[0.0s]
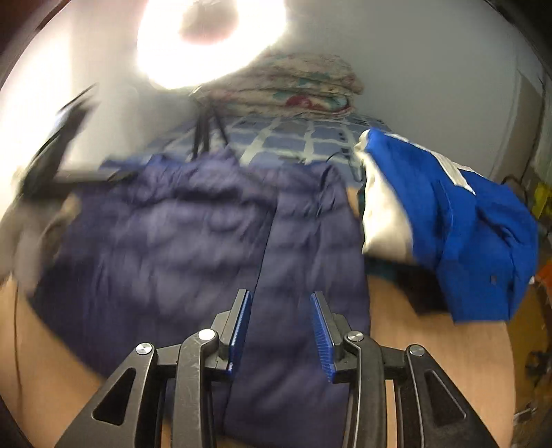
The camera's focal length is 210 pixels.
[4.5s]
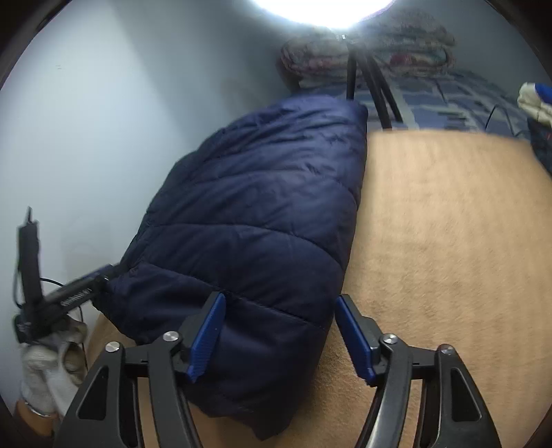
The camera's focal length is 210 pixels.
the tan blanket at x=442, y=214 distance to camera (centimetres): 16.3
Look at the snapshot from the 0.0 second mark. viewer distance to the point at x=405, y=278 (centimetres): 23.0
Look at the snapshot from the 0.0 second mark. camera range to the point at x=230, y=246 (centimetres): 22.9
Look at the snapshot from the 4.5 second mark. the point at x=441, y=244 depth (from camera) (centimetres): 14.9
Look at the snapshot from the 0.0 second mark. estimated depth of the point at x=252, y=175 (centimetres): 32.1
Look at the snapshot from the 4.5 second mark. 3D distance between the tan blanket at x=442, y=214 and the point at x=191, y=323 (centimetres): 22.4
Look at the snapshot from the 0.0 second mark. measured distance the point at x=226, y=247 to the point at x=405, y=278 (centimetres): 22.0
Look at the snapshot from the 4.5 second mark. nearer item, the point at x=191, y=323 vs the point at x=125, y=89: point at x=191, y=323
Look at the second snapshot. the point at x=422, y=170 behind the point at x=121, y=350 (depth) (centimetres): 14.1
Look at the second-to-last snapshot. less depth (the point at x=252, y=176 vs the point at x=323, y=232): point at x=323, y=232
